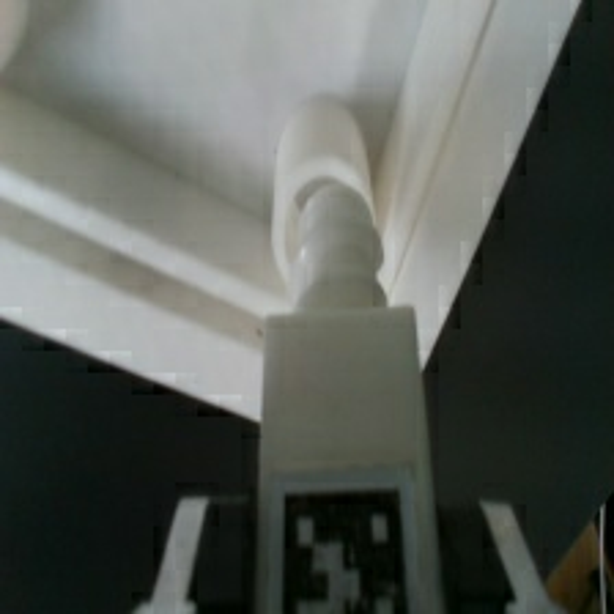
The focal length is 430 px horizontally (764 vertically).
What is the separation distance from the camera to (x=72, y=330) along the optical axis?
0.491 feet

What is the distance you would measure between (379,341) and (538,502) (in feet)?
0.646

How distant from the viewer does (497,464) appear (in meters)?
0.221

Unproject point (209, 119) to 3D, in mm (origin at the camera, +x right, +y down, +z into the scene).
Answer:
(-36, -36, 152)

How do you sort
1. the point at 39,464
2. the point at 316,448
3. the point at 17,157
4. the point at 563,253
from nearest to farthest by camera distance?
the point at 316,448, the point at 17,157, the point at 563,253, the point at 39,464

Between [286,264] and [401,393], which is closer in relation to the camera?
[401,393]

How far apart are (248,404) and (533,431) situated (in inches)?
5.60

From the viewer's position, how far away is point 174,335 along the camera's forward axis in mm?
152

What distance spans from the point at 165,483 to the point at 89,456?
3.6 centimetres

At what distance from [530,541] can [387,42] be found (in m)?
0.186

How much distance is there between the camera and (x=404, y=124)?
14.5 centimetres

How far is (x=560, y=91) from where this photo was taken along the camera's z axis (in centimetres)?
15.3

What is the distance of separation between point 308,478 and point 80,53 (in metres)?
0.121

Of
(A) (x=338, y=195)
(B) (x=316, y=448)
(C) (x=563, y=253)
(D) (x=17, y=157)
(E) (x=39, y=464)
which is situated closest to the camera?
(B) (x=316, y=448)

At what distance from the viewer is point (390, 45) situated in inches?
5.72

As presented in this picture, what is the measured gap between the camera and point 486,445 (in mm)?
216

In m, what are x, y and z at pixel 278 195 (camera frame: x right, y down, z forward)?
(-0.011, -0.019, 0.141)

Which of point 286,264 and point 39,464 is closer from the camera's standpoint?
point 286,264

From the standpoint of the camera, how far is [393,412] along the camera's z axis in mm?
75

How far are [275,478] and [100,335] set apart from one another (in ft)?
0.339

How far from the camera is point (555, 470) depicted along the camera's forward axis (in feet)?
0.734

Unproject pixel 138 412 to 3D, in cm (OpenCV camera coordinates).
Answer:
(-8.0, 2.9, 20.1)

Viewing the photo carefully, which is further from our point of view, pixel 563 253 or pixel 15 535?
pixel 15 535
